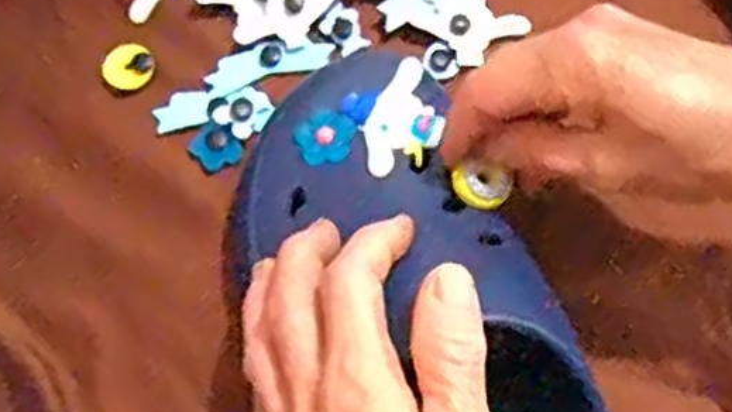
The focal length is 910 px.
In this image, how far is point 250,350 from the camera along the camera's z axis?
1.072 ft

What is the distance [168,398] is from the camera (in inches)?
15.79

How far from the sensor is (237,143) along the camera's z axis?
435 mm

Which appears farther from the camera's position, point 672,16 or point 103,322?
point 672,16

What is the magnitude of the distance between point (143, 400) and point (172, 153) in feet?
0.382

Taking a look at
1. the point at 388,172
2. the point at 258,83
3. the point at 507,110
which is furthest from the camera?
the point at 258,83

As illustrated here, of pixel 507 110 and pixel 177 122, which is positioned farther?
pixel 177 122

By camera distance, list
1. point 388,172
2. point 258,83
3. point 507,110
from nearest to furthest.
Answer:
point 507,110 → point 388,172 → point 258,83

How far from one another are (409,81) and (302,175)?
2.41 inches

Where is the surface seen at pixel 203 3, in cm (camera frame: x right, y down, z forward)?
(-8.3, -10.4, 46.0)

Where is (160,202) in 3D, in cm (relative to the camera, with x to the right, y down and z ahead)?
(-9.8, -0.2, 43.2)

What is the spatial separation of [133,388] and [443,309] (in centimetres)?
17.9

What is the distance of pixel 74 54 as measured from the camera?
1.524ft

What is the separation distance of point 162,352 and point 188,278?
0.115 feet

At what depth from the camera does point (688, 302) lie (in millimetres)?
397

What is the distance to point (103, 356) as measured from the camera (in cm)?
40.9

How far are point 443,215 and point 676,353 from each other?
0.126m

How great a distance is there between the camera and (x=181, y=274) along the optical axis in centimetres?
42.2

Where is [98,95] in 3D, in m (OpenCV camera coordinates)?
(-0.135, -0.056, 0.453)

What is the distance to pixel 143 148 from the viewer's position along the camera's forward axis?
0.441 metres

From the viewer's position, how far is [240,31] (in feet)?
1.487

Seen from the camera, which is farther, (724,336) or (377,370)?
(724,336)

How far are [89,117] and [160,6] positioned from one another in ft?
0.226
